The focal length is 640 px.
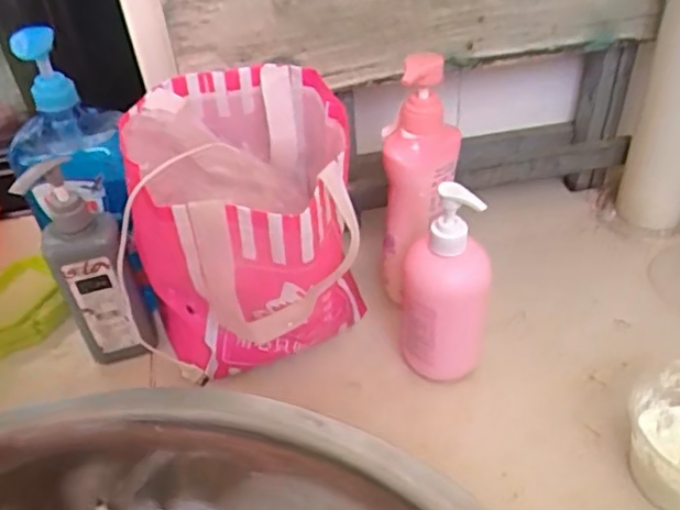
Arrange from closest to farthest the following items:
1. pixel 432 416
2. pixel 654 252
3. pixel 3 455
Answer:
pixel 3 455 → pixel 432 416 → pixel 654 252

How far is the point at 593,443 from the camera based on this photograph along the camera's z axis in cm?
52.1

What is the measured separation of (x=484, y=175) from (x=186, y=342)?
1.227 ft

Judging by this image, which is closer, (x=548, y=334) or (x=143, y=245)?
(x=143, y=245)

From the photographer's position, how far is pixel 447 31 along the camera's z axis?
59.3 cm

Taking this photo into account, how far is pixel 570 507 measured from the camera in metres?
0.490

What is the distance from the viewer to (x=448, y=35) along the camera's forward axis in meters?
0.595

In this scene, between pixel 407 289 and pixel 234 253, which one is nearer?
pixel 234 253

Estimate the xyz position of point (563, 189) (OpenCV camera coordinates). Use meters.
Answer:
(0.274, -0.080, 0.778)

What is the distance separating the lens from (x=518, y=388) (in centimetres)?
58.0

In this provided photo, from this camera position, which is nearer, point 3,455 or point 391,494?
point 391,494

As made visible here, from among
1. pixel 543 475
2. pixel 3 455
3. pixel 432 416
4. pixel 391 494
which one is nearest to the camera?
pixel 391 494

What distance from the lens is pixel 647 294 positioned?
650mm

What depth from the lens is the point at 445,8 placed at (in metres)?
0.581

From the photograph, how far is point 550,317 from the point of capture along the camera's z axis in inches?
25.56

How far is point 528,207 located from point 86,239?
499mm

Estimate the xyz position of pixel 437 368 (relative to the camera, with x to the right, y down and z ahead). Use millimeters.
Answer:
(85, 100, 558)

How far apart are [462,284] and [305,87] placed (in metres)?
0.219

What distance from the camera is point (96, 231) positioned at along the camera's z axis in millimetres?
547

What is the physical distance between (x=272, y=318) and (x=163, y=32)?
27.4cm

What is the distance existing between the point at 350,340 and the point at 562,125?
1.205ft

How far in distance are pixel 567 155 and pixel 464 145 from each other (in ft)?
0.376

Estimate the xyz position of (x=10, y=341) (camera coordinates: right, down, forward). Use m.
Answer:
(-0.333, 0.087, 0.643)
